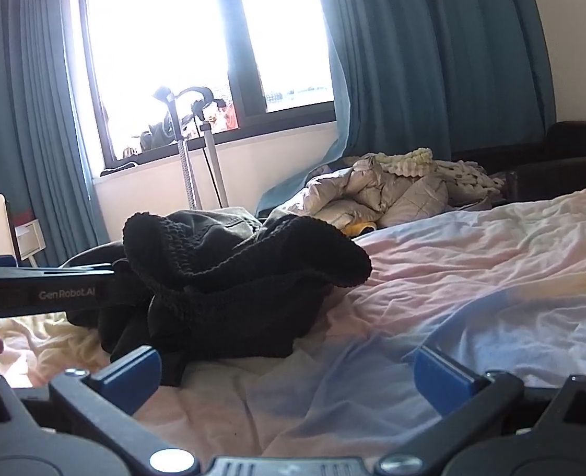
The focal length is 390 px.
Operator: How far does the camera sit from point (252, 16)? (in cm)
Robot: 172.8 centimeters.
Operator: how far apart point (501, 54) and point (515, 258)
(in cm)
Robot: 157.4 centimeters.
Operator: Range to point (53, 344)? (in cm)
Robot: 44.8 centimeters.
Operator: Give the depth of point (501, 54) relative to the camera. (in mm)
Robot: 1573 millimeters.
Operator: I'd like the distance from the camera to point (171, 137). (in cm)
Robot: 196.4 centimeters.
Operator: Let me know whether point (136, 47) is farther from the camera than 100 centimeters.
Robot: Yes.
